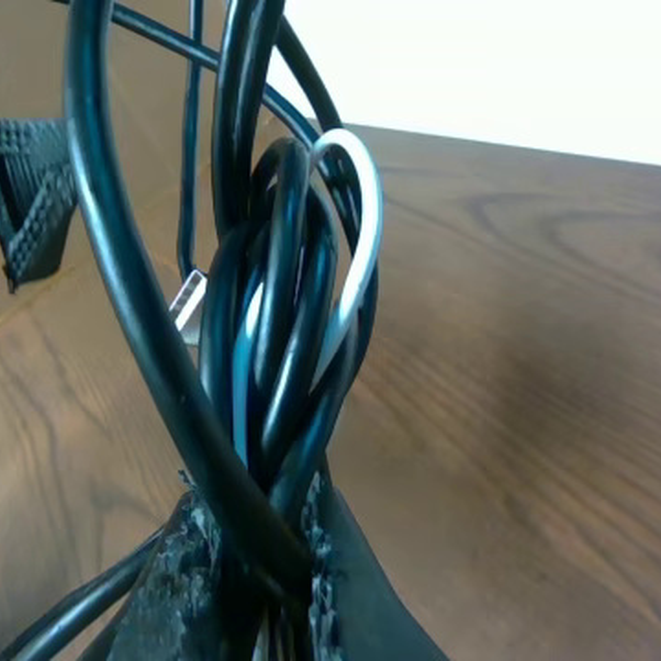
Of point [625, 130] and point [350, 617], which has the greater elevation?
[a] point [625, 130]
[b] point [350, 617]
[b]

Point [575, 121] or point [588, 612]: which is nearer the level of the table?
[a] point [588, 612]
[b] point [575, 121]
[a]

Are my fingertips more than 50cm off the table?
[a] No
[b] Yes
[a]

